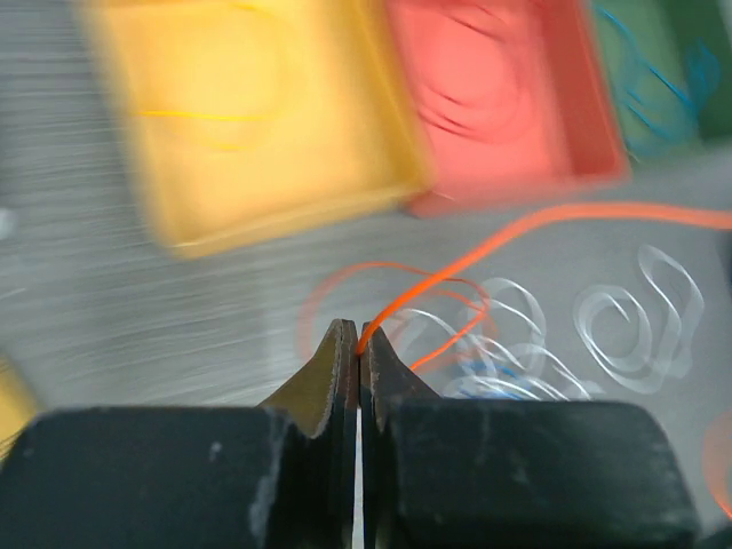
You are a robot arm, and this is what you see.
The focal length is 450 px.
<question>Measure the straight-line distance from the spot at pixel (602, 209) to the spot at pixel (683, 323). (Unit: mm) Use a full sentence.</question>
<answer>The distance from the spot at pixel (602, 209) to the spot at pixel (683, 323) is 143 millimeters.</answer>
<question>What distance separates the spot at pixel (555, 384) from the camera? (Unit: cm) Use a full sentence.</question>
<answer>The distance between the lens and the spot at pixel (555, 384) is 38.9 centimeters.</answer>
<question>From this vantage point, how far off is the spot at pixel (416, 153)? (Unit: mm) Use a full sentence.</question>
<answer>Relative to the camera, the spot at pixel (416, 153) sits at a depth of 322 millimeters.</answer>
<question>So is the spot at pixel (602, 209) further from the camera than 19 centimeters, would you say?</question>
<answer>yes</answer>
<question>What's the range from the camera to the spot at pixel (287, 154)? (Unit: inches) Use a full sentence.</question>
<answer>From the viewpoint of this photo, the spot at pixel (287, 154) is 13.5 inches away.</answer>
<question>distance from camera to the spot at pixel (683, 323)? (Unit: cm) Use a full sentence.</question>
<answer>From the viewpoint of this photo, the spot at pixel (683, 323) is 44.6 centimeters away.</answer>
